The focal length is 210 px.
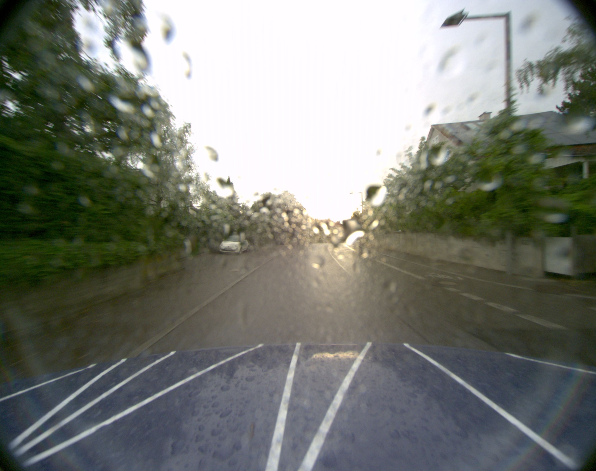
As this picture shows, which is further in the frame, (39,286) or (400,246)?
(400,246)

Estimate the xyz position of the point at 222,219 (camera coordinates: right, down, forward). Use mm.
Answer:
(-6754, -1577, 18512)

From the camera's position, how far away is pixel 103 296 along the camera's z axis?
496 cm

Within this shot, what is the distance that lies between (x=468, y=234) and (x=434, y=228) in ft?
6.02

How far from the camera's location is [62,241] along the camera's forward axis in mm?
4683

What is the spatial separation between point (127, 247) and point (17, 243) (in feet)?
6.43

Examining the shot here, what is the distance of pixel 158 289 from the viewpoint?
670 centimetres

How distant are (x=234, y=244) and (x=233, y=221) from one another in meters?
4.57

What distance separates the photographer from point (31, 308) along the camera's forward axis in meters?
3.64

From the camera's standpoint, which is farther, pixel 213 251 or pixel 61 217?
pixel 213 251

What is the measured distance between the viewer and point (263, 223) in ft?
69.8

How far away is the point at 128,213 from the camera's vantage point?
246 inches

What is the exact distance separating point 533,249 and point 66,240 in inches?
484

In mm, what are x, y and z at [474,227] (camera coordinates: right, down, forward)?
(7739, -448, 9210)

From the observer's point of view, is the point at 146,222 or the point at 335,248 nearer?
the point at 146,222

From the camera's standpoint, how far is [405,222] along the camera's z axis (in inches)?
549

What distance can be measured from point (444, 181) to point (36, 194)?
14713mm

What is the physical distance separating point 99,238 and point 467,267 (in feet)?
41.5

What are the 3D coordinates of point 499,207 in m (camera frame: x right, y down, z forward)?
(6.96, -1.05, 7.26)

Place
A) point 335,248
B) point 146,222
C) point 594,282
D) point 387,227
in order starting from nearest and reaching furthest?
point 594,282
point 146,222
point 387,227
point 335,248

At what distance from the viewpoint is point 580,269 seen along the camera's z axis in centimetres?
535

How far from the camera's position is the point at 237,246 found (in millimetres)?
15749

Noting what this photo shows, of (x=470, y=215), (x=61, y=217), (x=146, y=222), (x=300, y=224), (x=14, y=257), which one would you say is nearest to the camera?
(x=14, y=257)
